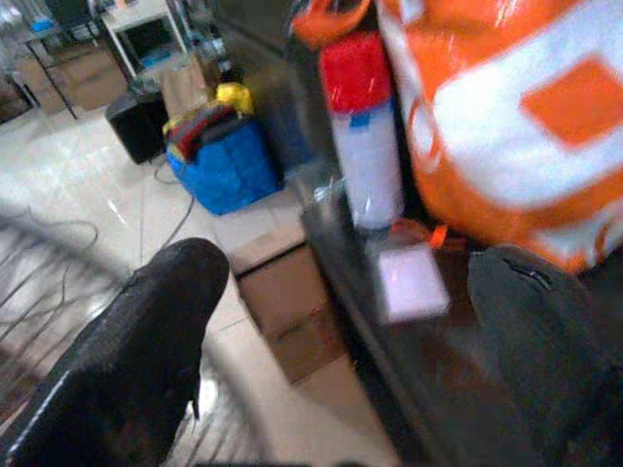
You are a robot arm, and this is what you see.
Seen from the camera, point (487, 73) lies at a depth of 10.1 inches.
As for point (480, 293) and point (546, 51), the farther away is point (546, 51).
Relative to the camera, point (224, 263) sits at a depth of 3.9 inches.
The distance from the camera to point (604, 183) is 11.0 inches.
